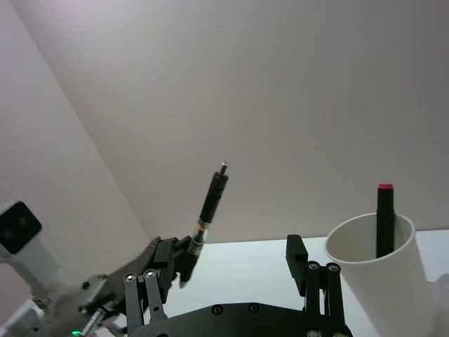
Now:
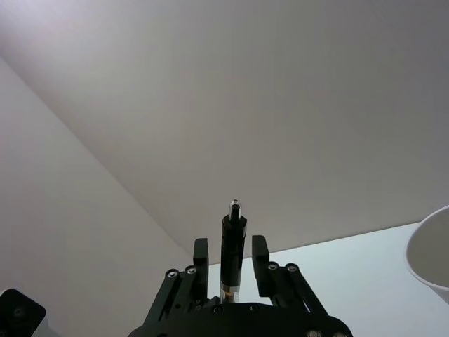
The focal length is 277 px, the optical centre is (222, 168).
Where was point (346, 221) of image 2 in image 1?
[293, 224]
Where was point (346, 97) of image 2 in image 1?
[316, 123]
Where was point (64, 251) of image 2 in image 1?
[32, 199]
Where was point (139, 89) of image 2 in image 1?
[146, 69]
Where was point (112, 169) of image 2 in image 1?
[95, 135]
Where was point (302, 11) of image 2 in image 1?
[299, 48]
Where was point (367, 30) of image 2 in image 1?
[342, 77]
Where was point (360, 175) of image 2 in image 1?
[313, 188]
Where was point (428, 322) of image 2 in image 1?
hidden
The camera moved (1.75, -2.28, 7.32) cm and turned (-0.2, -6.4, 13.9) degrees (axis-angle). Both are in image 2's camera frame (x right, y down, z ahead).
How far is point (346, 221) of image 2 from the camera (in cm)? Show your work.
In image 1: (293, 224)
Lens distortion: small
Without the rotation = (293, 224) rotated by (0.2, 6.4, -13.9) degrees = (339, 202)
Disparity in y = 202 - 221 = -19 px
Pixels from centre = 202 - 168 = 34 px
Depth = (focal length * move down - pixels from centre * move ahead) / disparity = (277 * (-2.28) - 34 * 7.32) / (-19) = (-631.56 - 248.88) / (-19) = -880.44 / (-19) = 46.3 cm
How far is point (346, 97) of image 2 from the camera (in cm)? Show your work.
In image 1: (316, 123)
Lens distortion: small
Without the rotation = (316, 123) rotated by (0.2, 6.4, -13.9) degrees = (337, 94)
Disparity in x = 337 - 346 = -9 px, too small to triangulate
Depth by eye ≈ 35.1 cm
